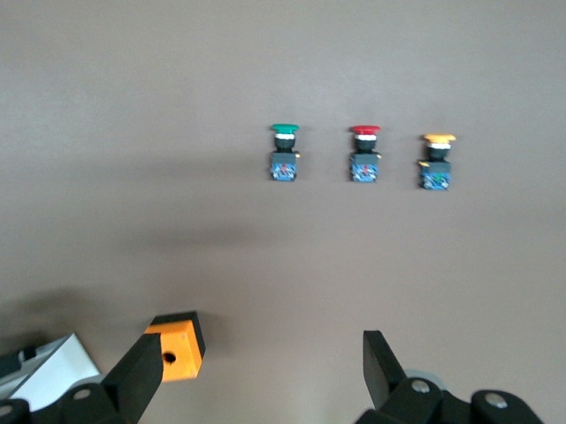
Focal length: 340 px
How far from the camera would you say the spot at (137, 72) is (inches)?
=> 18.3 inches
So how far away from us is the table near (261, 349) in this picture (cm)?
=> 57.7 centimetres
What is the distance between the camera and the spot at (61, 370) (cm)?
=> 50.8 centimetres
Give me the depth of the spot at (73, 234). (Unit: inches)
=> 20.6 inches
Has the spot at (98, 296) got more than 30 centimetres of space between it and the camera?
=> Yes
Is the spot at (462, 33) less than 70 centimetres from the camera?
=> Yes
